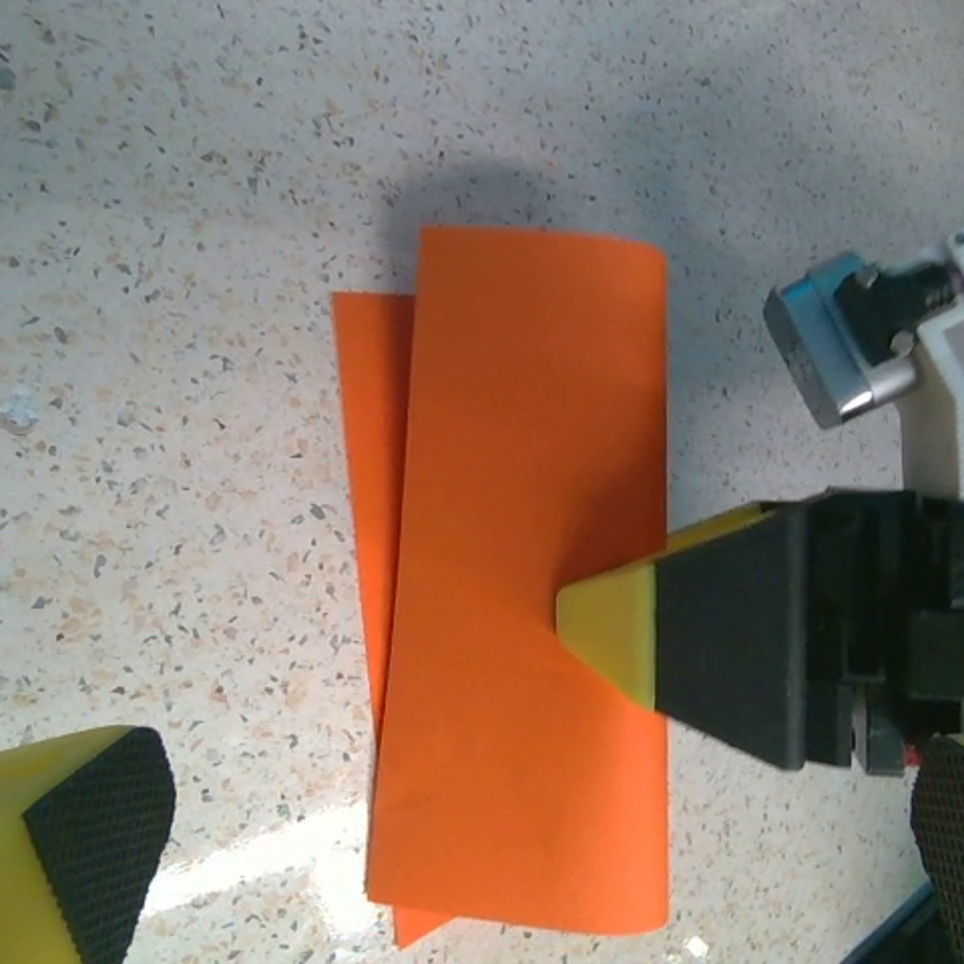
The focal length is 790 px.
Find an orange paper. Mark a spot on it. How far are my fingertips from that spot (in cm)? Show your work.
Where the fingertips would meet: at (540, 768), depth ≈ 9.3 cm
Orange paper: at (523, 778), depth ≈ 21.7 cm
Ahead = object depth − fingertip depth = 21.7 − 9.3 = 12.4 cm
Right of the fingertips ≈ -0.3 cm
Down from the fingertips ≈ 4.8 cm
Distance = √(ahead² + right² + down²) = √(12.4² + (-0.3)² + 4.8²) = 13.3 cm
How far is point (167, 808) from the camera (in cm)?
9.4
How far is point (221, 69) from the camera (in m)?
0.20
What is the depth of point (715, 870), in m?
0.33
